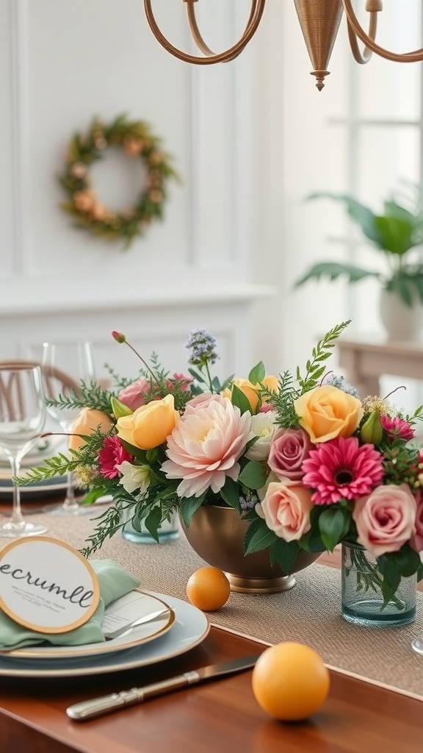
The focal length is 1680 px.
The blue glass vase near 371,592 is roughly 0.09 metres across.
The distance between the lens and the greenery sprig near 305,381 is 1.79 metres.
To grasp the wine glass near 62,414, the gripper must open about 0.06 metres.
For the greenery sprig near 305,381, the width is 0.04 metres.
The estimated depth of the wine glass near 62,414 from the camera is 2.23 metres.
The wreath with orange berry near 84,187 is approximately 0.32 metres in width.
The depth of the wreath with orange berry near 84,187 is 4.28 metres.
